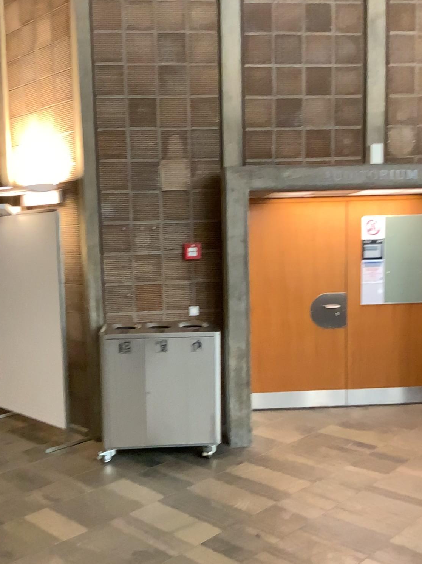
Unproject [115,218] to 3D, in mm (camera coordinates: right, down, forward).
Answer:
(-793, -528, 4985)

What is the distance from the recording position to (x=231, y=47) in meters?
4.95

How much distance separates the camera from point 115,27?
4.91 metres

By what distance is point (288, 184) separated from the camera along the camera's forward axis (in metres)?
4.89

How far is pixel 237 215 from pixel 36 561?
111 inches

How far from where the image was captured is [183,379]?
14.9 feet

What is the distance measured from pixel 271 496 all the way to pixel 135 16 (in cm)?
381

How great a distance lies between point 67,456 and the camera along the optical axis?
4616mm

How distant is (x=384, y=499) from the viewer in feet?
12.5

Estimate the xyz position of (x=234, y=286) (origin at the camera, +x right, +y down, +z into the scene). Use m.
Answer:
(0.19, 0.03, 4.78)

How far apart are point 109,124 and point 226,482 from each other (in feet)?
9.66

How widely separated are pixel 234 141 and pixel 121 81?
1.05m

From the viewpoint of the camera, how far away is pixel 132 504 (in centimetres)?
377

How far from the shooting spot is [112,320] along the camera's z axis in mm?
4927

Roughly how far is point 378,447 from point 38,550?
271 cm

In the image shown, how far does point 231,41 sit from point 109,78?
1.04 m

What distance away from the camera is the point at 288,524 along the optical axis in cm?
348

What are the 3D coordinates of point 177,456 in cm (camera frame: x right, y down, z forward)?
(-26, 135, 462)
